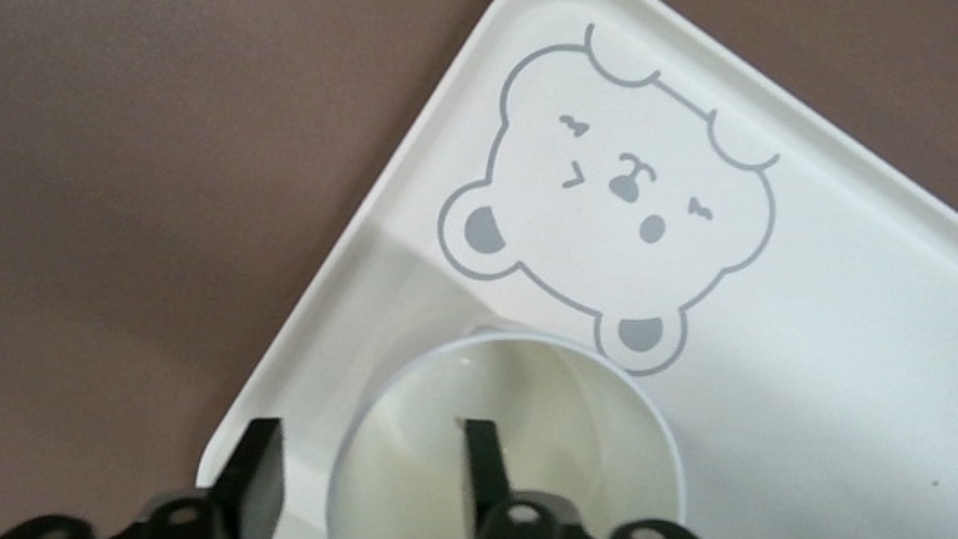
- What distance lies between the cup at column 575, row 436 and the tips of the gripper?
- 74mm.
